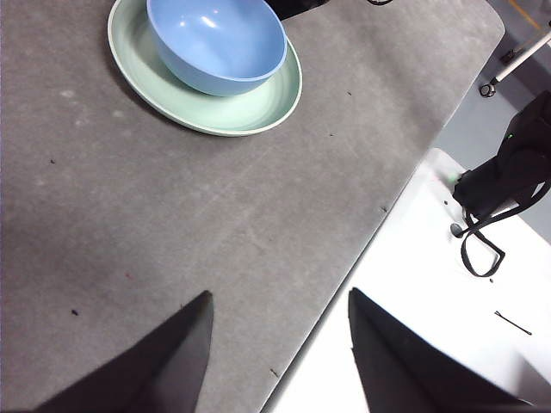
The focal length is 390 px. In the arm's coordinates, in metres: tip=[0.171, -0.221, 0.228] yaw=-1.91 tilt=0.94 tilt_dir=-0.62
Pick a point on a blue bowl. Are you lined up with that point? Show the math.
Blue bowl: pixel (222, 46)
Going straight down, the gripper lands at: (183, 379)
Error right in the image: about -0.004 m
Error up in the image: about 0.337 m
Image right, in the arm's axes = (cos(yaw), sin(yaw)) = (cos(-1.91), sin(-1.91)) = (-0.333, -0.943)
Image up, in the arm's axes = (-sin(yaw), cos(yaw)) = (0.943, -0.333)
Move = error right * image right + error up * image up = -0.004 * (-0.333, -0.943) + 0.337 * (0.943, -0.333) = (0.319, -0.108) m
Goal = tip + move = (0.171, -0.221) + (0.319, -0.108) = (0.490, -0.329) m
Distance to move = sqrt(0.319^2 + (-0.108)^2) = 0.337 m
Lined up (within 0.02 m)? 0.337 >= 0.02, so no
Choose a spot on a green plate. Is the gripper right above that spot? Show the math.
Green plate: pixel (251, 112)
Going straight down, the gripper lands at: (183, 379)
Error right in the image: about 0.036 m
Error up in the image: about 0.264 m
Image right, in the arm's axes = (cos(yaw), sin(yaw)) = (cos(-1.91), sin(-1.91)) = (-0.333, -0.943)
Image up, in the arm's axes = (-sin(yaw), cos(yaw)) = (0.943, -0.333)
Move = error right * image right + error up * image up = 0.036 * (-0.333, -0.943) + 0.264 * (0.943, -0.333) = (0.237, -0.122) m
Goal = tip + move = (0.171, -0.221) + (0.237, -0.122) = (0.408, -0.343) m
Distance to move = sqrt(0.237^2 + (-0.122)^2) = 0.267 m
Lined up (within 0.02 m)? 0.267 >= 0.02, so no
